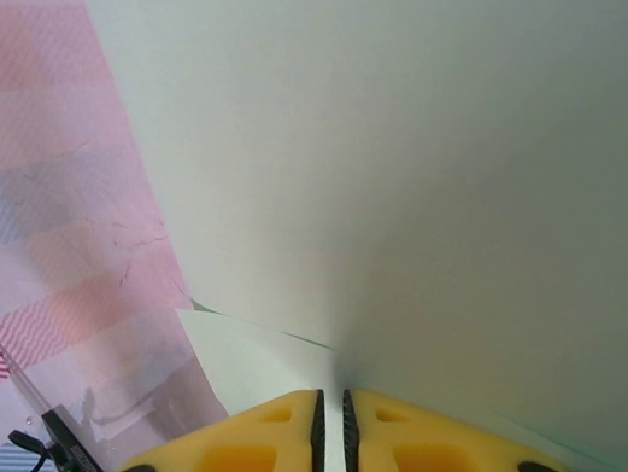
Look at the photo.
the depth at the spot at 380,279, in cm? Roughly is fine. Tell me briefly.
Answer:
In this image, the depth of the spot at 380,279 is roughly 7 cm.
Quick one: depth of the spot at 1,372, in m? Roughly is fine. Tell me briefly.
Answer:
The distance between the lens and the spot at 1,372 is 0.62 m.
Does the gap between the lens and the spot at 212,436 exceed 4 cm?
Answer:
Yes
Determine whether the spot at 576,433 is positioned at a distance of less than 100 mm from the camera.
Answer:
Yes
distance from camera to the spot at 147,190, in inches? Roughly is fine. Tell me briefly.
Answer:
The spot at 147,190 is at a depth of 5 in.
